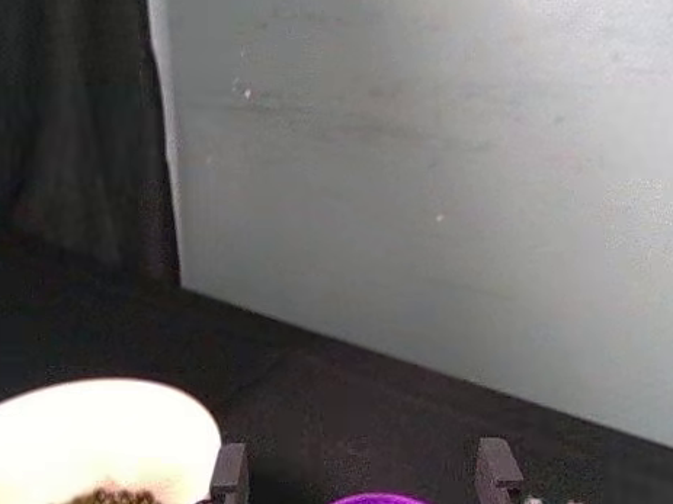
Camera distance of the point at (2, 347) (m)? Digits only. 0.488
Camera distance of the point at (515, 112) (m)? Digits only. 0.666
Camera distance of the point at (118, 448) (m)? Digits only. 0.308
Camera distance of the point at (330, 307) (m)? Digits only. 0.886
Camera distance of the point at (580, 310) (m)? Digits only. 0.692
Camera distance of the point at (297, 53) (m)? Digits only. 0.794
